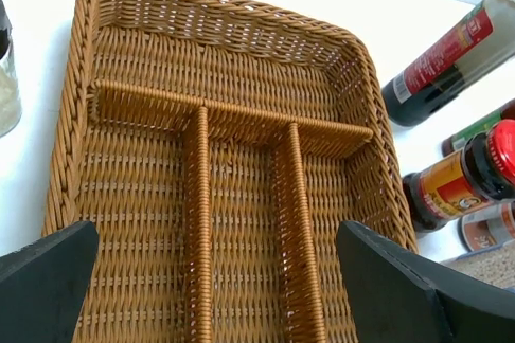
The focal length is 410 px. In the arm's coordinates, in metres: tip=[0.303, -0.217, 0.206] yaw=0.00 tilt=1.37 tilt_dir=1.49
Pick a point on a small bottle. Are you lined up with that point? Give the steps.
Small bottle: pixel (505, 163)
Going straight down, the gripper lands at: (129, 312)
Gap right in the image ≈ 0.267 m
Gap up in the image ≈ 0.112 m
Image right, in the arm's axes = (cos(yaw), sin(yaw)) = (cos(0.00), sin(0.00)) = (1.000, 0.000)
Image up, in the arm's axes = (-sin(yaw), cos(yaw)) = (0.000, 1.000)
Move = gap right × image right + gap up × image up = 0.267 × (1.000, 0.000) + 0.112 × (0.000, 1.000) = (0.267, 0.112) m
Goal = tip + move = (0.303, -0.217) + (0.267, 0.112) = (0.570, -0.105) m
Length of the move = √(0.267² + 0.112²) = 0.290 m
Lined up (within 0.02 m)? 0.290 ≥ 0.02, so no
